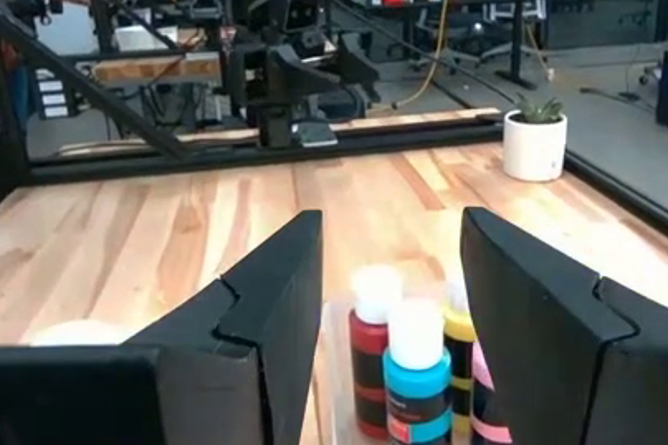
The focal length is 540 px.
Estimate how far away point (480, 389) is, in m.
0.28
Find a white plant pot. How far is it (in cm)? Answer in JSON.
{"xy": [536, 141], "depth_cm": 66.1}
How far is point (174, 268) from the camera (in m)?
0.52
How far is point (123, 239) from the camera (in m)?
0.58
